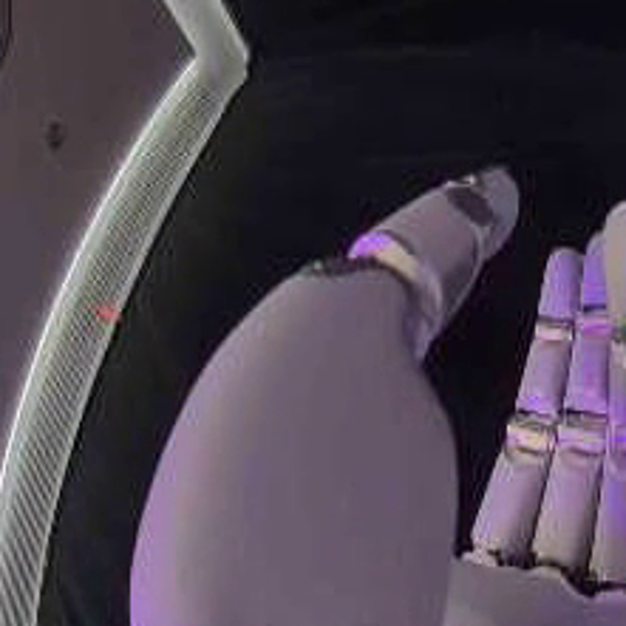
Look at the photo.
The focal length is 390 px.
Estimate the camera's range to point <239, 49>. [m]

1.503 m.

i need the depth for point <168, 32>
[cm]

141.3 cm.

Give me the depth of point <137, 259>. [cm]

128.8 cm.

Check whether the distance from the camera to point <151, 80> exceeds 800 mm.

Yep.

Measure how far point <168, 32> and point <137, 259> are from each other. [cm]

73.4 cm.

